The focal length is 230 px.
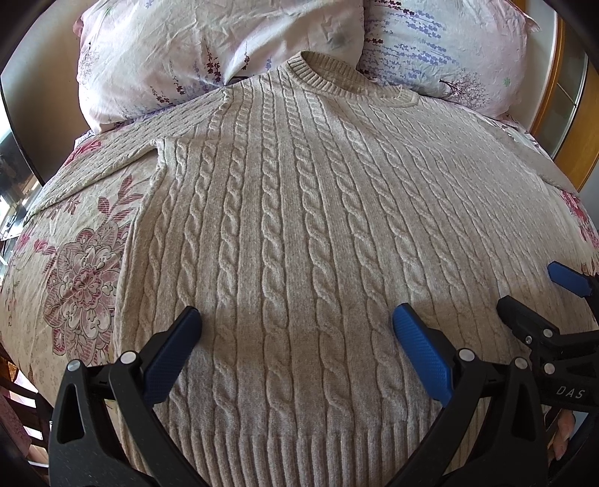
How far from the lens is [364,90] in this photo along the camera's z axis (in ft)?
0.957

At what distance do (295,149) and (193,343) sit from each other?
0.161m

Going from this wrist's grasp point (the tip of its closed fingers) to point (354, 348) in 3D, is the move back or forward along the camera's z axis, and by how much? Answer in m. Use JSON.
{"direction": "back", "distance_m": 0.033}

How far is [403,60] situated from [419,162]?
10.28 inches

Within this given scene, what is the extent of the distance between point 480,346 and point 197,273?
16.8cm

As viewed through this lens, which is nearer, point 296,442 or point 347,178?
point 296,442

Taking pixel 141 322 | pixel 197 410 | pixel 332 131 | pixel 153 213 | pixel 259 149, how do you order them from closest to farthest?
pixel 197 410 → pixel 141 322 → pixel 153 213 → pixel 259 149 → pixel 332 131

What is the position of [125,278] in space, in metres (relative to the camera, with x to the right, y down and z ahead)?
(-0.106, 0.021, 0.111)

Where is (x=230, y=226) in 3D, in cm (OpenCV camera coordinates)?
(-4.2, -1.1, 13.8)

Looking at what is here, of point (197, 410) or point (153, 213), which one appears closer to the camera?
point (197, 410)

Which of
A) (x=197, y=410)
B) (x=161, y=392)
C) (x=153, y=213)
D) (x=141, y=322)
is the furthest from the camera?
(x=153, y=213)

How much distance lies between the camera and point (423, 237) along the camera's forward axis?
132 millimetres

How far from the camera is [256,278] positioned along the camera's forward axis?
4.65 inches

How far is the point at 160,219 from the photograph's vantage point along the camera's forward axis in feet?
0.447

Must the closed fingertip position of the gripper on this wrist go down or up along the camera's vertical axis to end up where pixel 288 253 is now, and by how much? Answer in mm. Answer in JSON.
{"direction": "up", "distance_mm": 30}

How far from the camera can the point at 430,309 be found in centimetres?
10.5

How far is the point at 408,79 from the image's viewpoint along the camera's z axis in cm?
29.2

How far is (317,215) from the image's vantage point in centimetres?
14.0

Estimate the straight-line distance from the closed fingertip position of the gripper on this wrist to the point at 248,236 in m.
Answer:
0.049

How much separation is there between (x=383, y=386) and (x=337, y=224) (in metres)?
0.094

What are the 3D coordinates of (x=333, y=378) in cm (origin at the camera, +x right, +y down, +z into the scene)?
(1.6, 6.0, 9.0)

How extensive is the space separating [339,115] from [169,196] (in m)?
0.194

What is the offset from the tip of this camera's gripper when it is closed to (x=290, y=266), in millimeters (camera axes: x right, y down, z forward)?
(-4, -23, -8)

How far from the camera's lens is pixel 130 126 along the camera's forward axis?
10.64 inches

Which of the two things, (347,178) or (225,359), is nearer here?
(225,359)

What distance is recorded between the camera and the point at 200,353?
0.315 feet

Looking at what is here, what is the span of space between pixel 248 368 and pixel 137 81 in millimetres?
398
